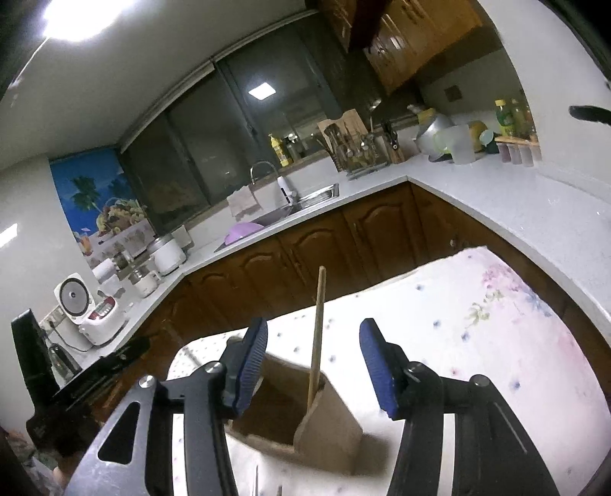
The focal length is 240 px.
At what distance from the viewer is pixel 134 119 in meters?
1.447

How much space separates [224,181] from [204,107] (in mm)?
720

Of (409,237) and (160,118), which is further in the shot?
(160,118)

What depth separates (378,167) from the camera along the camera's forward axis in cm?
134.5

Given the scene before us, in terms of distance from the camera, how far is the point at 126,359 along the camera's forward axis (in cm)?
15.0

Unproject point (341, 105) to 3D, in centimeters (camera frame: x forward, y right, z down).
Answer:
(143.8, 23.1, -114.3)

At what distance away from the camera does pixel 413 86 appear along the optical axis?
1.277 meters

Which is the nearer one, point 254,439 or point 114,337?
point 254,439

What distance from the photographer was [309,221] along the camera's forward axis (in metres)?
1.148

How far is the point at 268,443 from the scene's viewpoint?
0.514ft

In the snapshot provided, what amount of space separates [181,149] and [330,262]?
168.5 cm

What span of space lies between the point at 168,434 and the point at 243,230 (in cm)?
146.0

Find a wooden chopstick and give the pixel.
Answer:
(317, 336)

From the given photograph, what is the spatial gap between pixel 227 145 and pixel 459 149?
5.497ft

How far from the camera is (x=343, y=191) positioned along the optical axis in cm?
120.5

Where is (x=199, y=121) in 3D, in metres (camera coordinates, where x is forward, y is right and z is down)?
(1.599, -0.949, -1.206)

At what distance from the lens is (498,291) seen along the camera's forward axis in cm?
28.4

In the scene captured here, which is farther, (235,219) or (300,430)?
(235,219)
